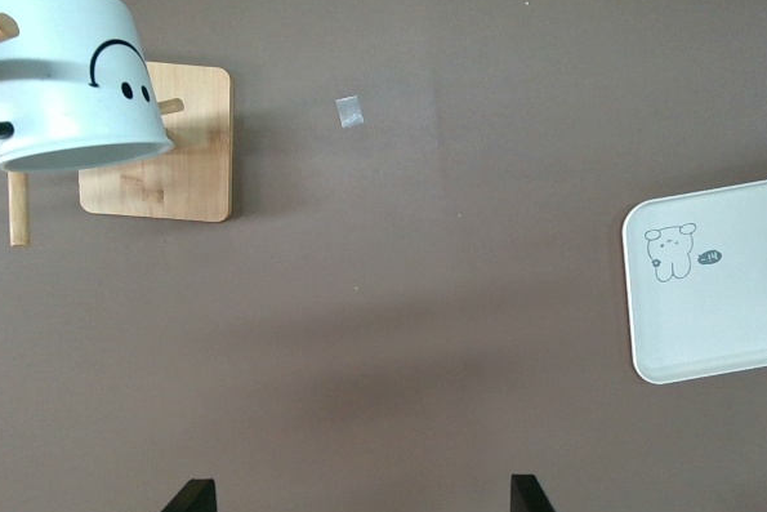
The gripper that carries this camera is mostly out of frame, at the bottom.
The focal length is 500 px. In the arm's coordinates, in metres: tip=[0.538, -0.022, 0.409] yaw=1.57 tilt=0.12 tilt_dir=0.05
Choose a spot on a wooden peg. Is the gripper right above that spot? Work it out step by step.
Wooden peg: pixel (3, 32)
Spot straight below the gripper: (386, 278)
Error right in the image: about -0.154 m
Error up in the image: about 0.165 m
Image right, in the arm's axes = (cos(yaw), sin(yaw)) = (cos(1.57), sin(1.57)) = (0.001, 1.000)
Image up, in the arm's axes = (-sin(yaw), cos(yaw)) = (-1.000, 0.001)
Move = error right * image right + error up * image up = -0.154 * (0.001, 1.000) + 0.165 * (-1.000, 0.001) = (-0.165, -0.154) m
Target = tip + move = (0.538, -0.022) + (-0.165, -0.154) = (0.373, -0.176) m
Length of the move = sqrt((-0.165)^2 + (-0.154)^2) = 0.226 m
Lined up (within 0.02 m)? 0.226 >= 0.02, so no
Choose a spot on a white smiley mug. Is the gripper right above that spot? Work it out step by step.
White smiley mug: pixel (66, 84)
Spot straight below the gripper: (386, 278)
Error right in the image: about -0.160 m
Error up in the image: about 0.155 m
Image right, in the arm's axes = (cos(yaw), sin(yaw)) = (cos(1.57), sin(1.57)) = (0.001, 1.000)
Image up, in the arm's axes = (-sin(yaw), cos(yaw)) = (-1.000, 0.001)
Move = error right * image right + error up * image up = -0.160 * (0.001, 1.000) + 0.155 * (-1.000, 0.001) = (-0.155, -0.160) m
Target = tip + move = (0.538, -0.022) + (-0.155, -0.160) = (0.383, -0.182) m
Length of the move = sqrt((-0.155)^2 + (-0.160)^2) = 0.223 m
Lined up (within 0.02 m)? 0.223 >= 0.02, so no
